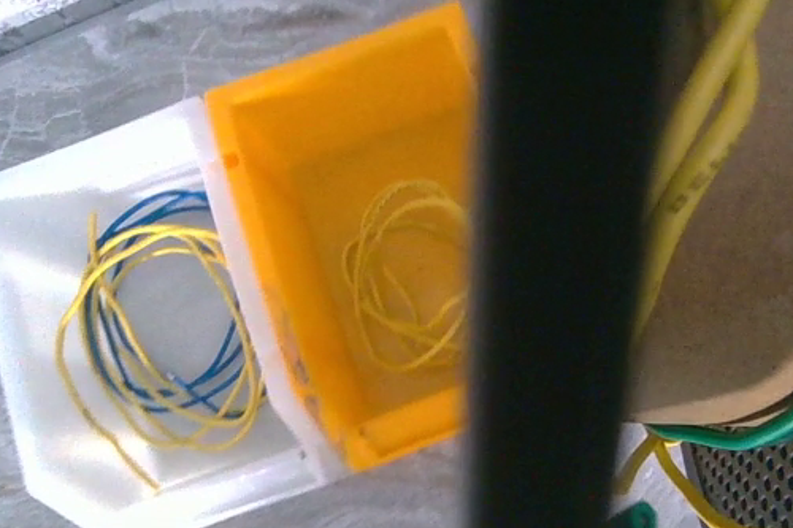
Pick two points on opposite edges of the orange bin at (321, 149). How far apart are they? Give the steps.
Actual size ≈ 18.1 cm
Opposite edges: (329, 50), (439, 440)
Size in the image = √((439 − 329)² + (440 − 50)²) = 405 px
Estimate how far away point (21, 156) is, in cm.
36.3
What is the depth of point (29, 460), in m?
0.26
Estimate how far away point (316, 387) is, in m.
0.26
